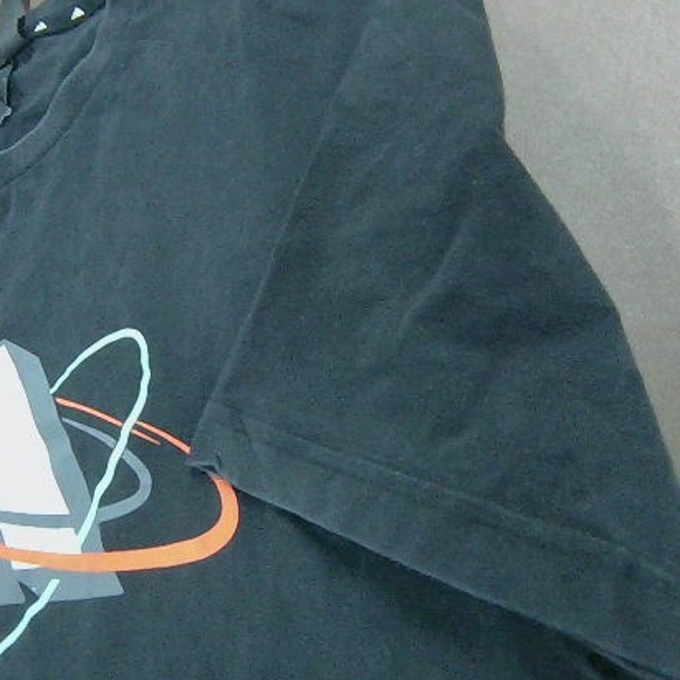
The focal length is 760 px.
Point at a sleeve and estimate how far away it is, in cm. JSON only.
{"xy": [429, 391], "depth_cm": 23.7}
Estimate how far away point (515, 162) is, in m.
0.236
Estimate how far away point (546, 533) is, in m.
0.199
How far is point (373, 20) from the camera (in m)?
0.287
